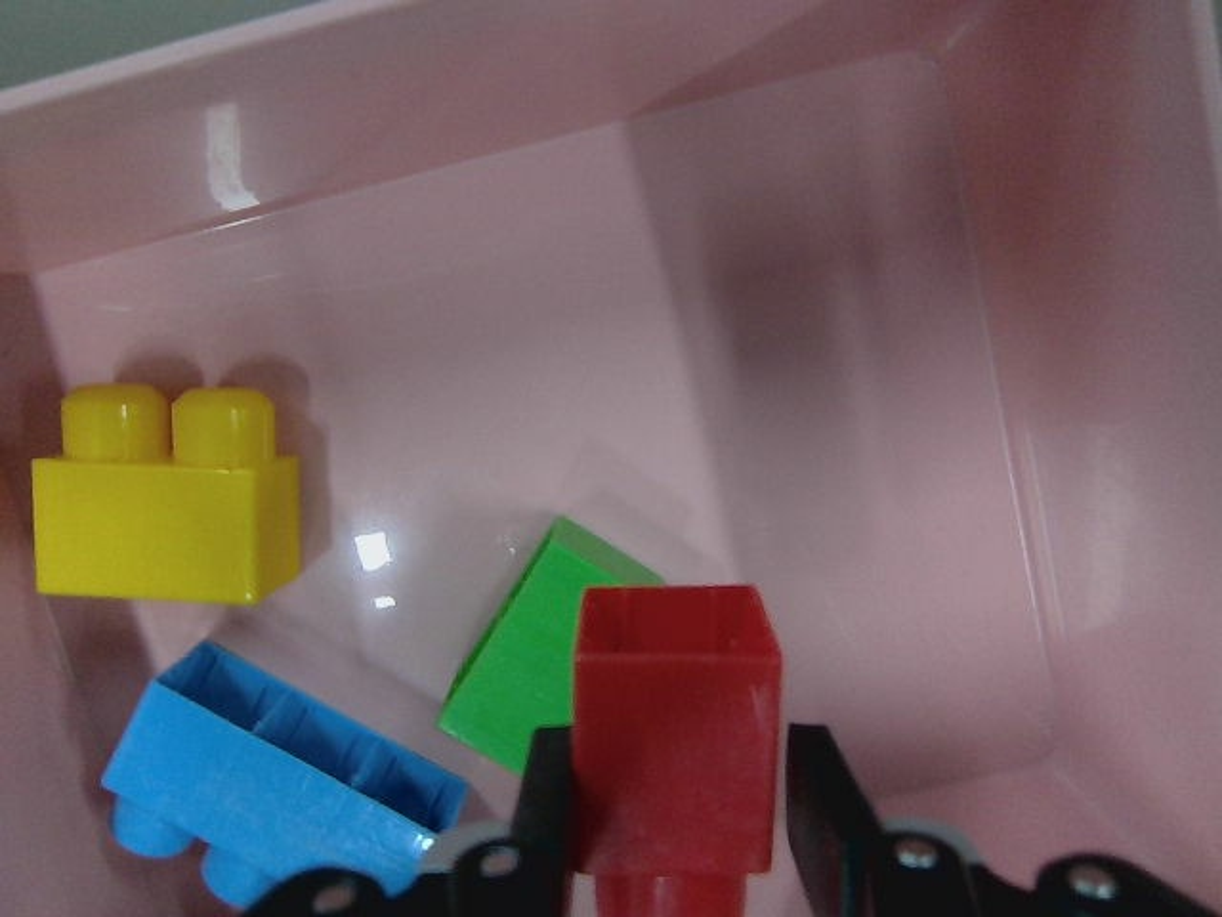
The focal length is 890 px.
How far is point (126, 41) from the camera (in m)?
0.26
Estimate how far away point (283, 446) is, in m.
0.27
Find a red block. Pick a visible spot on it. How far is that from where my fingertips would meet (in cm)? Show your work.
Where the fingertips would meet: at (680, 778), depth ≈ 16.0 cm
Red block: at (676, 688), depth ≈ 13.1 cm
Forward = object depth − fingertip depth = 13.1 − 16.0 = -2.9 cm
Right of the fingertips ≈ -0.3 cm
Down from the fingertips ≈ -2.4 cm
Distance = √(forward² + right² + down²) = √((-2.9)² + (-0.3)² + (-2.4)²) = 3.8 cm
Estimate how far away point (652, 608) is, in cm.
15.2
